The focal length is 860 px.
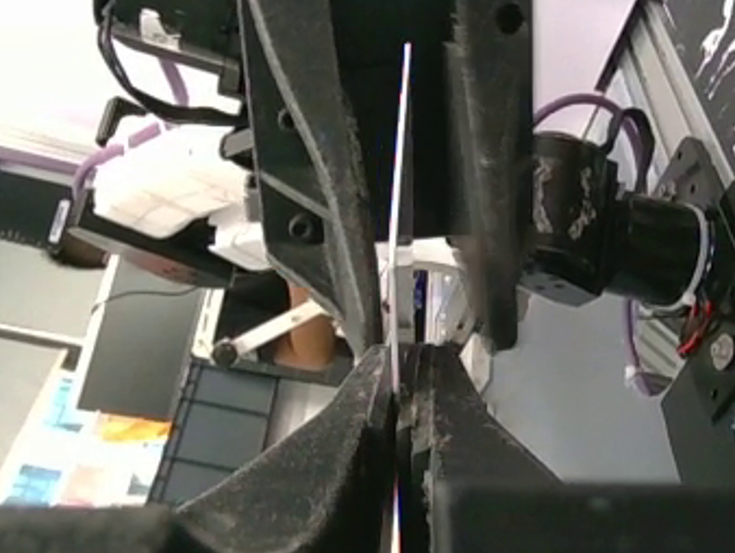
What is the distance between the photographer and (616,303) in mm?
622

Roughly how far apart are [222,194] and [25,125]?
430 mm

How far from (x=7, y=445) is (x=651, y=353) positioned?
2.754m

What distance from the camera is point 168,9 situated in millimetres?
290

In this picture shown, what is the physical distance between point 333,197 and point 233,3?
0.438 feet

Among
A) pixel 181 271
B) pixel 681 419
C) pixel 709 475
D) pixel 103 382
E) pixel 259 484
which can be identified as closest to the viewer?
pixel 259 484

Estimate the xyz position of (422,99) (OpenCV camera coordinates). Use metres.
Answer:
(0.015, -0.046, 0.221)

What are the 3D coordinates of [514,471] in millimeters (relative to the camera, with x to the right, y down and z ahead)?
(15, 20, 87)

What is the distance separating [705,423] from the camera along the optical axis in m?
0.456

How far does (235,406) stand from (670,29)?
7.901 ft

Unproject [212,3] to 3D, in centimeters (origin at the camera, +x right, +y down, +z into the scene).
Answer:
(-5.1, -9.1, 28.8)

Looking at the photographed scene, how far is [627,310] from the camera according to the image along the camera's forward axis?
0.592 meters

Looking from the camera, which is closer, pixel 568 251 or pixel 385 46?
pixel 385 46

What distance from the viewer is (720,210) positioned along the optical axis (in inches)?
19.02

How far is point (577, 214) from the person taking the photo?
44.3 cm

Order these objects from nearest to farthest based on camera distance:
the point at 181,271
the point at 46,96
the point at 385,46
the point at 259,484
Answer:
the point at 259,484
the point at 385,46
the point at 181,271
the point at 46,96

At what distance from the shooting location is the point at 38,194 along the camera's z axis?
96.3 cm

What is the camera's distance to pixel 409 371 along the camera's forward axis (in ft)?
0.414

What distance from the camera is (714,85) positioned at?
54.1 centimetres

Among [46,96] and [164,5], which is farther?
[46,96]

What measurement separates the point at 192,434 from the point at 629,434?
2.368m

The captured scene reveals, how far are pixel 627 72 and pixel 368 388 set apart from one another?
0.671 m

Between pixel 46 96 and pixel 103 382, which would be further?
pixel 103 382
